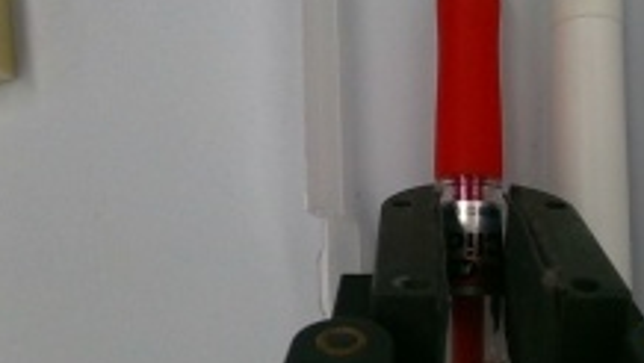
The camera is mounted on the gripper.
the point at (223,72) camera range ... 13.1 cm
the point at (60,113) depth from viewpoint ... 13.7 cm
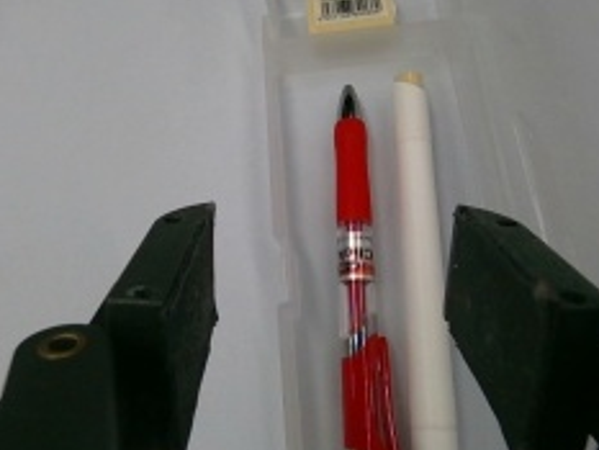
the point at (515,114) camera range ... 20.2 cm
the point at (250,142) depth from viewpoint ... 20.9 cm
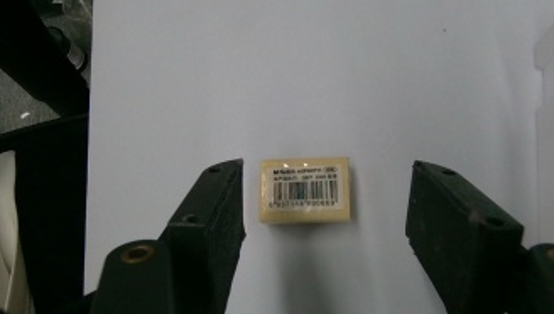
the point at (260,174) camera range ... 13.4 cm
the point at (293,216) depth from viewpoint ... 12.9 cm
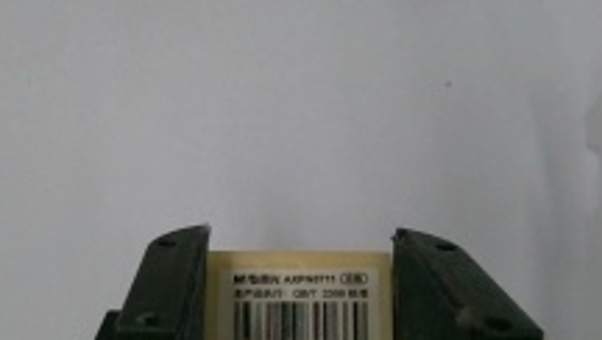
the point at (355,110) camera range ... 17.0 cm
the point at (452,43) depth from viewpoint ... 17.7 cm
